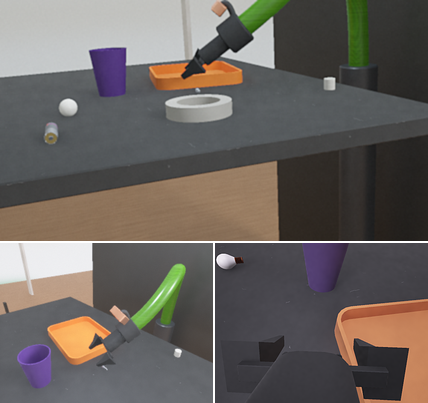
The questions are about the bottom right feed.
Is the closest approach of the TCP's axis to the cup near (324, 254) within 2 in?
no
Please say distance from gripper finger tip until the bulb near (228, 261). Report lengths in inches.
roughly 10.7 in
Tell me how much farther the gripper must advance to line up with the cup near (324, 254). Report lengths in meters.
Estimated 0.078 m.
